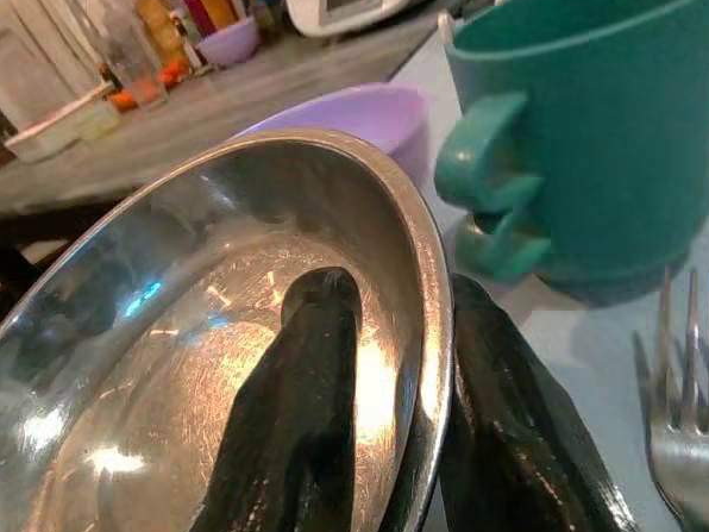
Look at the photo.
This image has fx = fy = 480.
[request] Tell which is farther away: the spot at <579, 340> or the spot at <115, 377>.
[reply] the spot at <115, 377>
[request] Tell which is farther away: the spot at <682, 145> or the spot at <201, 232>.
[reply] the spot at <201, 232>
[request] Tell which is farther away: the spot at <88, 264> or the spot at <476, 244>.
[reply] the spot at <88, 264>
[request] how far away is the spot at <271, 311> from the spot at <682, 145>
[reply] 125 millimetres
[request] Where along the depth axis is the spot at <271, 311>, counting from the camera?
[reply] 160 millimetres
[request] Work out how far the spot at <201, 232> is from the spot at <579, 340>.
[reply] 134 millimetres
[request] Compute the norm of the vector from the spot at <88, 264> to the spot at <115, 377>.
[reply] 42 millimetres
